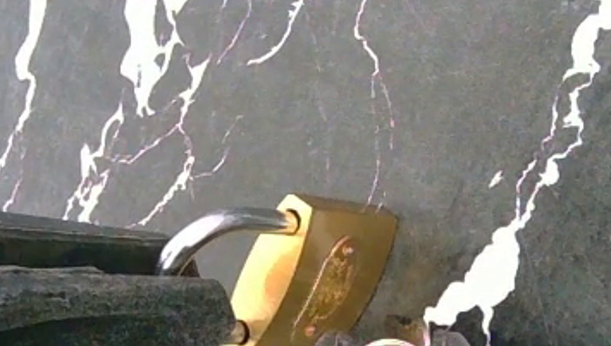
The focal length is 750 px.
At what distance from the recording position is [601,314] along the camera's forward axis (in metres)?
0.138

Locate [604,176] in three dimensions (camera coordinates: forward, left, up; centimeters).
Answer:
(14.1, -5.9, 0.0)

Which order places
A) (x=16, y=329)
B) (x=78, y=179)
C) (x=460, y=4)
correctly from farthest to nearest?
(x=78, y=179) > (x=460, y=4) > (x=16, y=329)

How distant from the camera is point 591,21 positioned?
0.146 metres

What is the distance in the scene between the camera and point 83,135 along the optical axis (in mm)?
243

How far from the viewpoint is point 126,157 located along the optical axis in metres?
0.230

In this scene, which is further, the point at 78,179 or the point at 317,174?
the point at 78,179

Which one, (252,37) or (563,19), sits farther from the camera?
(252,37)

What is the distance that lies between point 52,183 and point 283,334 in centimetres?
12.3

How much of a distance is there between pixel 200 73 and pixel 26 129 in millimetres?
79

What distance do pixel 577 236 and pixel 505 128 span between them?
1.11 inches

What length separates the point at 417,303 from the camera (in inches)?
6.47

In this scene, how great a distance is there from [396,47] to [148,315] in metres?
0.087

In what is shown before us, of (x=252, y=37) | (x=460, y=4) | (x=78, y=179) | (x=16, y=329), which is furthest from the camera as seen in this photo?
(x=78, y=179)

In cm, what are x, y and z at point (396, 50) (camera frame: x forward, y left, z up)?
(17.5, -2.2, 2.8)

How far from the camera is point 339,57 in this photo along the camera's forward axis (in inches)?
7.27

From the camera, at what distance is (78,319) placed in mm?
111

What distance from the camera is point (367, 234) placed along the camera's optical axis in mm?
163

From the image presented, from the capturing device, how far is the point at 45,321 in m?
0.106

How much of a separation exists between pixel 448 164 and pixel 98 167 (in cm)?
11.8

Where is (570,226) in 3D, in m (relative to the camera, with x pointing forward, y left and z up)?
(0.144, -0.053, -0.010)

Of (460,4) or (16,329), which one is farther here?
(460,4)

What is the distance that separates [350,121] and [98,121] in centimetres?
9.2
